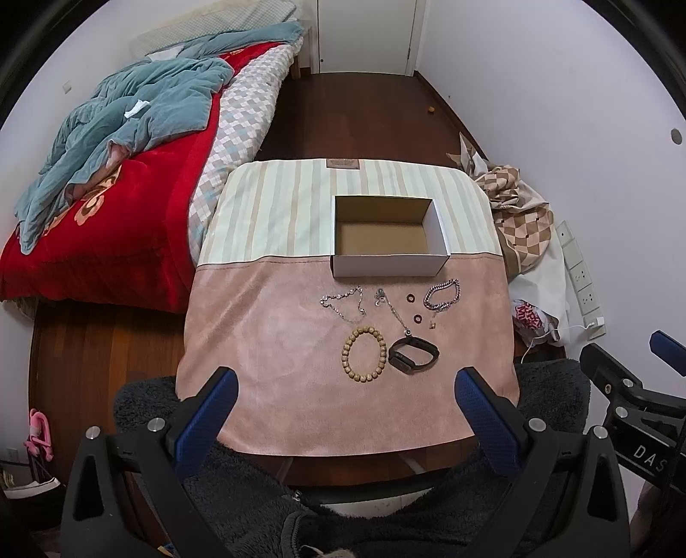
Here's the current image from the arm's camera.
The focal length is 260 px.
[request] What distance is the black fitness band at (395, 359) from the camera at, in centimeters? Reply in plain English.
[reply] Close to 38.3 cm.
